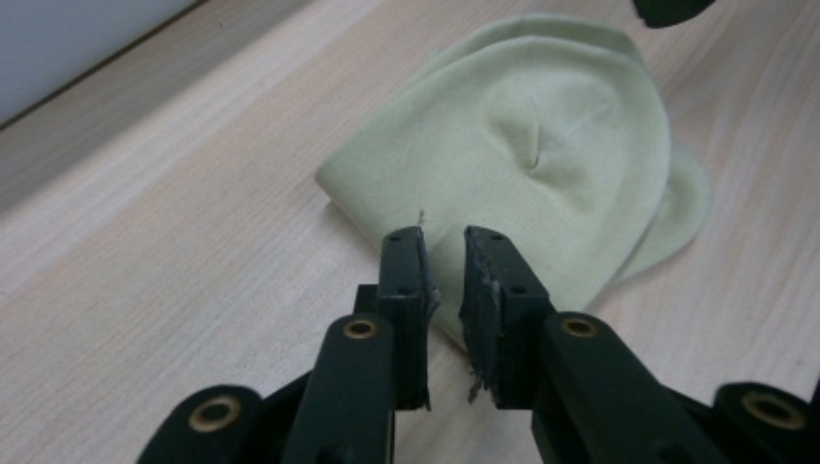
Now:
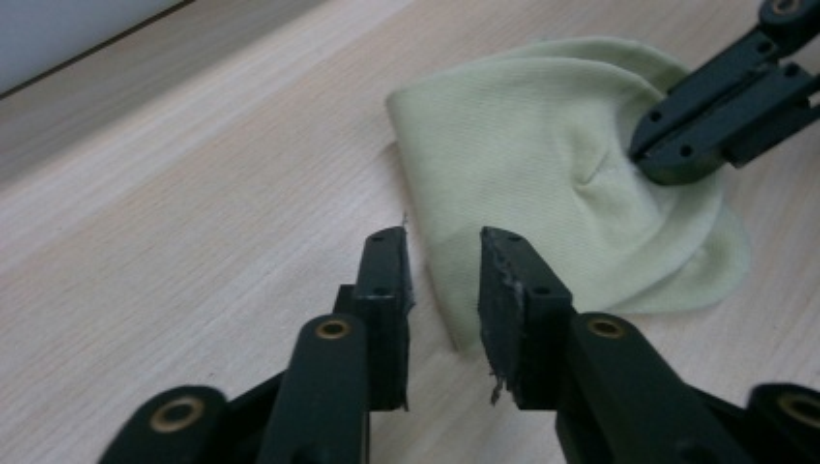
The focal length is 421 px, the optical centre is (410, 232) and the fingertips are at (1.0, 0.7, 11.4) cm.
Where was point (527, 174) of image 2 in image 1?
[480, 185]
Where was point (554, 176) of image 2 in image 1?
[504, 175]
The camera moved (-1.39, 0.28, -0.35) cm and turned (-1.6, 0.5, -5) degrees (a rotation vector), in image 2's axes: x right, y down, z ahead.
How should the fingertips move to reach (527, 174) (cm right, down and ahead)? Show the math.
Match in image 1: (480, 185)
Lens distortion: small
With the camera's turn undone = (480, 185) rotated by (1.6, -0.5, 5) degrees = (481, 179)
Parallax in x = 481 - 527 = -46 px
Pixels from centre = 481 - 410 = 71 px
Depth = (focal length * move right - pixels from centre * move ahead) / parallax = (421 * (-1.39) - 71 * (-0.35)) / (-46) = (-585.19 - (-24.85)) / (-46) = -560.34 / (-46) = 12.2 cm
Right of the camera = (x - centre x) * depth / focal length = (527 - 410) * 12.2 / 421 = 3.4 cm
Down from the camera = (y - centre y) * depth / focal length = (174 - 232) * 12.2 / 421 = -1.7 cm
From the fingertips = (right, down, depth) - fingertips = (3.4, -1.7, 12.2) - (1.0, 0.7, 11.4) = (2.4, -2.4, 0.8) cm
Would the fingertips close on that exact spot? no
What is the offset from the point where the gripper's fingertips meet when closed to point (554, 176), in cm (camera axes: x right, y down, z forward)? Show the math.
Match in image 1: (504, 175)
Lens distortion: small
With the camera's turn undone = (504, 175) rotated by (1.6, -0.5, 5) degrees = (506, 171)
Parallax in x = 506 - 554 = -48 px
Pixels from centre = 506 - 410 = 96 px
Depth = (focal length * move right - pixels from centre * move ahead) / parallax = (421 * (-1.39) - 96 * (-0.35)) / (-48) = (-585.19 - (-33.6)) / (-48) = -551.59 / (-48) = 11.5 cm
Right of the camera = (x - centre x) * depth / focal length = (554 - 410) * 11.5 / 421 = 3.9 cm
Down from the camera = (y - centre y) * depth / focal length = (176 - 232) * 11.5 / 421 = -1.5 cm
From the fingertips = (right, down, depth) - fingertips = (3.9, -1.5, 11.5) - (1.0, 0.7, 11.4) = (2.9, -2.2, 0.1) cm
Would the fingertips close on that exact spot? no
